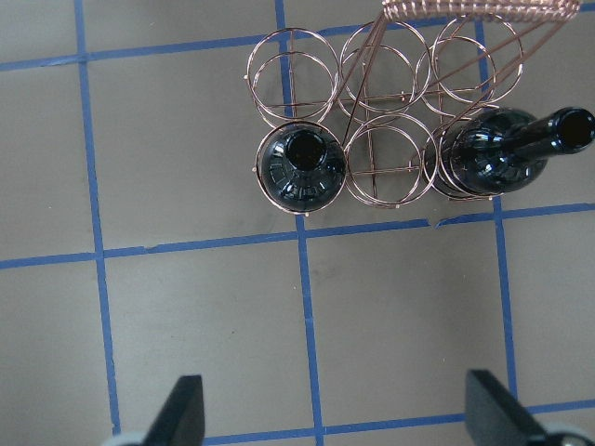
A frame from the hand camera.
Question: What lateral correction lines the TCP up with the bottle seen at [498, 152]?
Answer: Right: 0.145 m

Question: how much further forward from the jaw tips to the bottle seen at [498, 152]
Answer: Roughly 0.189 m

